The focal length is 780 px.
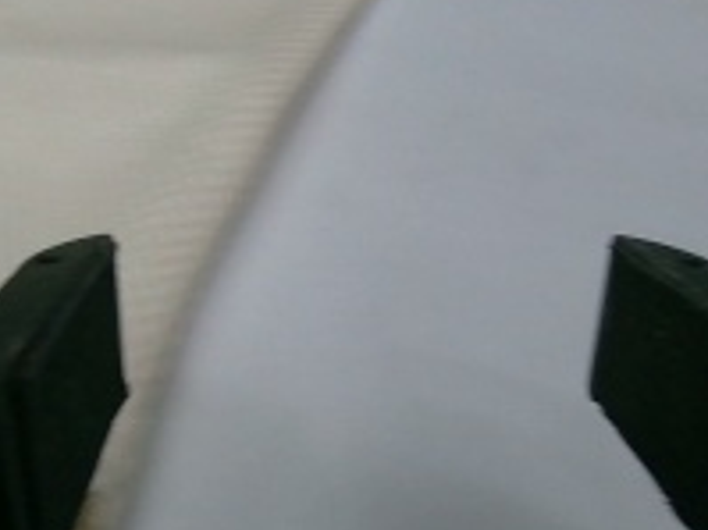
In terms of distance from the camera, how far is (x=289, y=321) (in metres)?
0.19

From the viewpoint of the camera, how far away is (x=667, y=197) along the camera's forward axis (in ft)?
0.72

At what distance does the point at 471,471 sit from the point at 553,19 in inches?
6.89

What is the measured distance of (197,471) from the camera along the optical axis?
0.16m

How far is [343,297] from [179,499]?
63 millimetres

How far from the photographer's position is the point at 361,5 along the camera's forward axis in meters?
0.28

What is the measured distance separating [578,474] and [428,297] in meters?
0.05

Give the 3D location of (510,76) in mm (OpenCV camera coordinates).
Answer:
(50, -61, 254)

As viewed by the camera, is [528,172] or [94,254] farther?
[528,172]

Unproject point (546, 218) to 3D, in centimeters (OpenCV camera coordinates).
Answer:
(5.1, -1.2, 21.3)

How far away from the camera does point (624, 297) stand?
0.10 metres

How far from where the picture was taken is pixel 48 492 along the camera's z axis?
7.4cm

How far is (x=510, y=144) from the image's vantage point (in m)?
0.23

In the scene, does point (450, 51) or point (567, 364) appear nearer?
point (567, 364)

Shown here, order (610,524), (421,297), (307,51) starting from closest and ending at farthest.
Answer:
(610,524), (421,297), (307,51)

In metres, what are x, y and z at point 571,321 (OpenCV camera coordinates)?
(0.052, 0.014, 0.192)

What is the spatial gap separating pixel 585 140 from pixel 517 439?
0.10 meters

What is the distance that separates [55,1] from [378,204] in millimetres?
155

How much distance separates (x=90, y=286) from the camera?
0.09 metres

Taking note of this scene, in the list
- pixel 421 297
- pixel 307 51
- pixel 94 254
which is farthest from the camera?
pixel 307 51

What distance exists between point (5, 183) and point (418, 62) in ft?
0.45

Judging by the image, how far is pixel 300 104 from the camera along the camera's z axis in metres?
0.24

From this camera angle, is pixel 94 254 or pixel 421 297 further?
pixel 421 297
